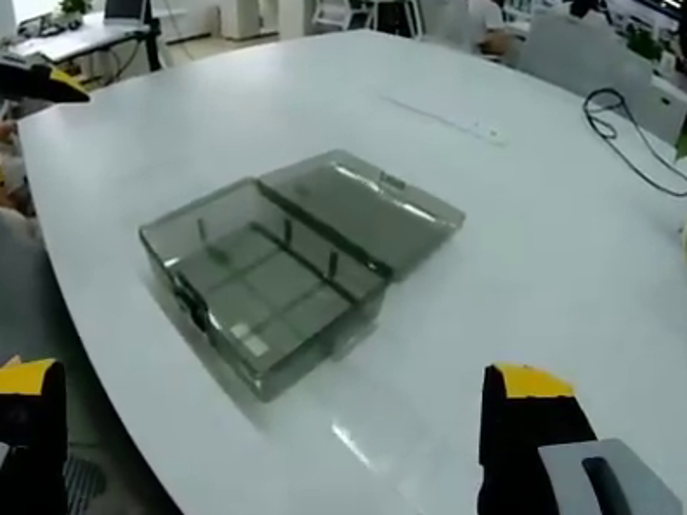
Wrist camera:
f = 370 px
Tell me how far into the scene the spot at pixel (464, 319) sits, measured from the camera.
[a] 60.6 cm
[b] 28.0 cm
b
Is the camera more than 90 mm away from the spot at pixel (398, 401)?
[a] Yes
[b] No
a
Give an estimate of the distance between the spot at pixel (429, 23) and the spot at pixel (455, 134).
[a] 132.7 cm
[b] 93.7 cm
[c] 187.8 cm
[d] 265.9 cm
c
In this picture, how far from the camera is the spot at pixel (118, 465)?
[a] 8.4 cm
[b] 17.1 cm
b
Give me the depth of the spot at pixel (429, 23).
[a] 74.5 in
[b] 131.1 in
a
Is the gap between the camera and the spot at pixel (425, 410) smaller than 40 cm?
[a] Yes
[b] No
a
